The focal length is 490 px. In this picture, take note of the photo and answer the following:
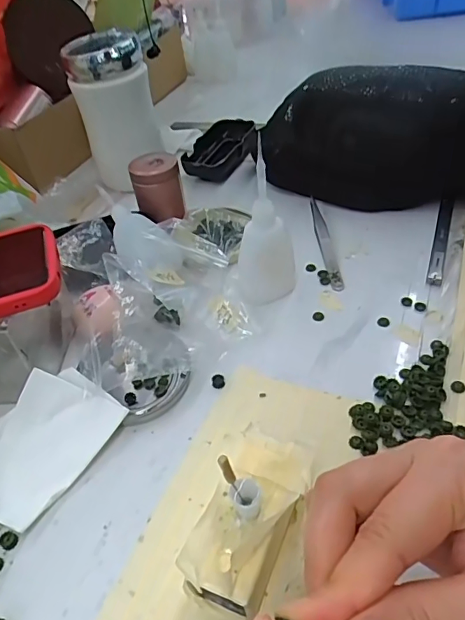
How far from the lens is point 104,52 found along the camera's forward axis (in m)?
0.445

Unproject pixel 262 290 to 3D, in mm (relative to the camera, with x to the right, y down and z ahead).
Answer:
(23, -15, 379)

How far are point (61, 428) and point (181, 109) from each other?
2.041ft

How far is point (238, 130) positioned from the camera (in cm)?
57.8

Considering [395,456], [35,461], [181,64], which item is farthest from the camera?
[181,64]

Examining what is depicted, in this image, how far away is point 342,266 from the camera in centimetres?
40.4

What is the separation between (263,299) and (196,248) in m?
0.065

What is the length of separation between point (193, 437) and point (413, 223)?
0.279 m

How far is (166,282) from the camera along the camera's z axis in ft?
1.203

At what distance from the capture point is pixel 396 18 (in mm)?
895

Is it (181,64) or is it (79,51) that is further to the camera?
(181,64)

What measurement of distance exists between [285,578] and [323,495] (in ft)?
0.299

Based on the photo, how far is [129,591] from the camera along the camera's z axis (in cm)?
24.2

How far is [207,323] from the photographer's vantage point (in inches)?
14.54

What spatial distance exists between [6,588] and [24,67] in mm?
582

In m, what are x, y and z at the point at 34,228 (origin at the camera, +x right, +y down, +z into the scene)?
(-0.140, -0.057, 0.344)

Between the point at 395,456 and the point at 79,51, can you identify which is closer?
the point at 395,456

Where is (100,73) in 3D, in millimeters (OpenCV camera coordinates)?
(-124, -222, 457)

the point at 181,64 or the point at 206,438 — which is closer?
the point at 206,438

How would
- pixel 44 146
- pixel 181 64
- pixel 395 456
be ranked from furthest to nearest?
pixel 181 64 → pixel 44 146 → pixel 395 456

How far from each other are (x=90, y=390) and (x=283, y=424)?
0.124 m

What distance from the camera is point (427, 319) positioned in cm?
35.3

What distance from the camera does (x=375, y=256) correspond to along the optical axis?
0.414 m
